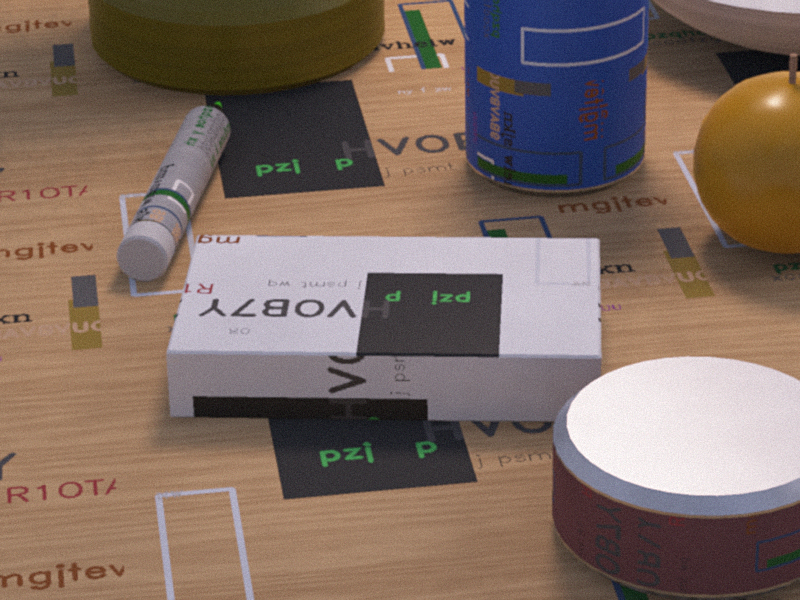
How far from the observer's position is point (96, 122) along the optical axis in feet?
3.504

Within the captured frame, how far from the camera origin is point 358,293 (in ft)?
2.922

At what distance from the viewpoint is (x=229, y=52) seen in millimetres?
1075

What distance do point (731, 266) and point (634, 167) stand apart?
0.073 m

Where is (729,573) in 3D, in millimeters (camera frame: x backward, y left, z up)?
(-769, -91, -76)

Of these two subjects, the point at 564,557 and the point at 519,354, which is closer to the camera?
the point at 564,557

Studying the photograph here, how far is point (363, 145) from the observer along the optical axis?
3.430ft

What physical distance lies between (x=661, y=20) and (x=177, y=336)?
0.354m

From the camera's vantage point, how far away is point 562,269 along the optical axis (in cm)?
90.3

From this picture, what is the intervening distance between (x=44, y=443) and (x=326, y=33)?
0.283 m

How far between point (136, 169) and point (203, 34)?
0.236 feet

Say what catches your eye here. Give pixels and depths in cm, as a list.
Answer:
- marker [174, 194]: 97.3 cm
- can [682, 478]: 76.9 cm

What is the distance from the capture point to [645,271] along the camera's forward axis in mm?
952

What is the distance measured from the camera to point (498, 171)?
1.003m

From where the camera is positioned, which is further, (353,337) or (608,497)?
(353,337)

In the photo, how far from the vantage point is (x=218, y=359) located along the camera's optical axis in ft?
2.821

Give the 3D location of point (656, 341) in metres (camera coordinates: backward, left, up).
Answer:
(-0.909, -0.084, -0.014)

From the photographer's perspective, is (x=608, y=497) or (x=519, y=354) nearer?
(x=608, y=497)
